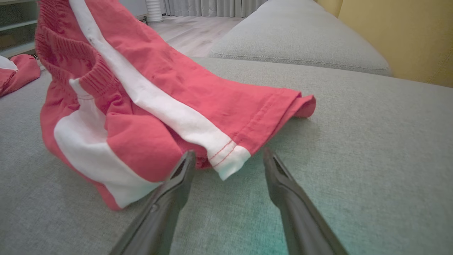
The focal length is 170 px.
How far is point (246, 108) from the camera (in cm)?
14.4
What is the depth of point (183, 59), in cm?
18.9
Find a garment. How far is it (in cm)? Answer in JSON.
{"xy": [198, 81], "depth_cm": 16.7}
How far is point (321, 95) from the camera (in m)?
0.226
